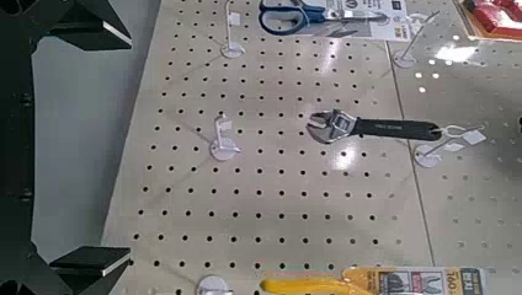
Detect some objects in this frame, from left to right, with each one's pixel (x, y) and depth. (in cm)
white pegboard hook: [223, 148], 35.5 cm
white pegboard hook: [232, 49], 42.8 cm
blue handled scissors: [301, 15], 34.6 cm
white pegboard hook: [403, 58], 43.6 cm
white pegboard hook: [426, 156], 37.1 cm

